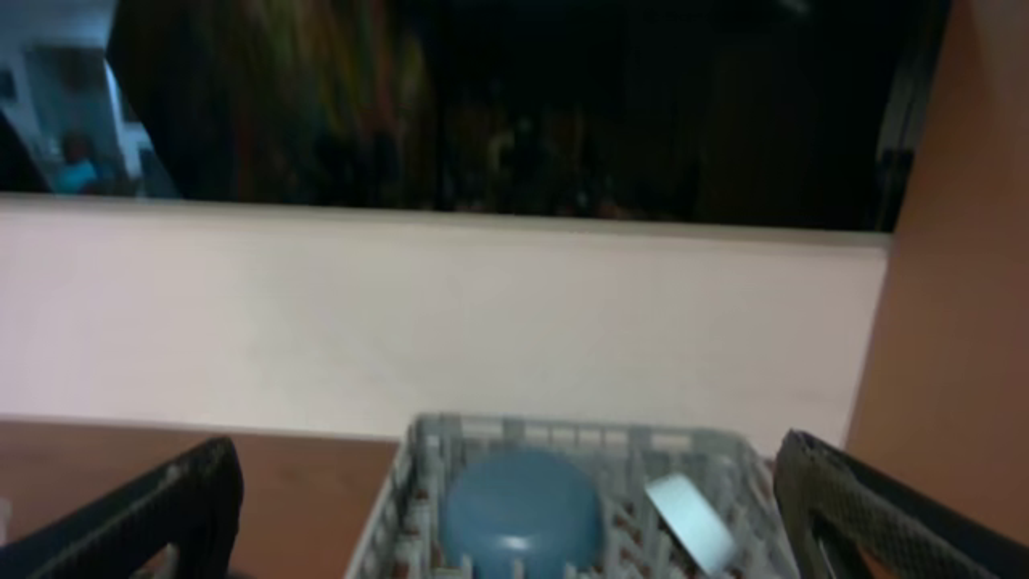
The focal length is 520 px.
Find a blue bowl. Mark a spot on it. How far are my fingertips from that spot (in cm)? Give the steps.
Where the fingertips would meet: at (508, 478), depth ≈ 9.5 cm
Blue bowl: at (520, 513), depth ≈ 58.1 cm
Ahead = object depth - fingertip depth = 58.1 - 9.5 = 48.6 cm
Right of the fingertips ≈ 1.2 cm
Down from the fingertips ≈ 21.8 cm
Total distance = √(ahead² + right² + down²) = √(48.6² + 1.2² + 21.8²) = 53.3 cm
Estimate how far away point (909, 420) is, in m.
0.713
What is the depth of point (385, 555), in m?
0.583
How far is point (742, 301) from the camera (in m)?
0.798
